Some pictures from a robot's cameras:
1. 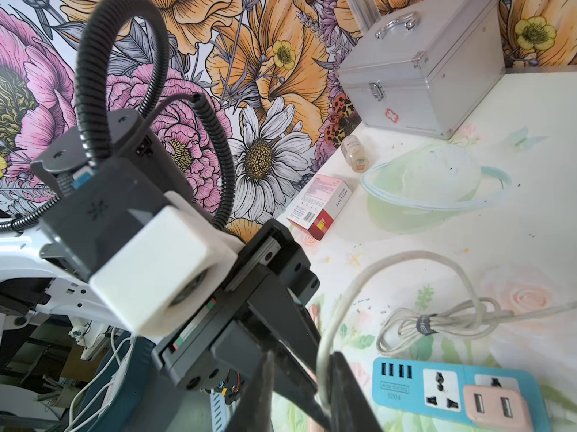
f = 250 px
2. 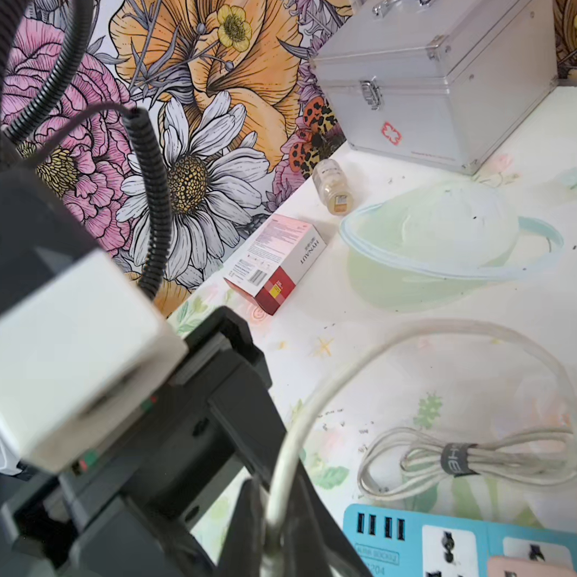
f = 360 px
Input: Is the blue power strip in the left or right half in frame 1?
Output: Right.
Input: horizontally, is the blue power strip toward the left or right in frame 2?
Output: Right.
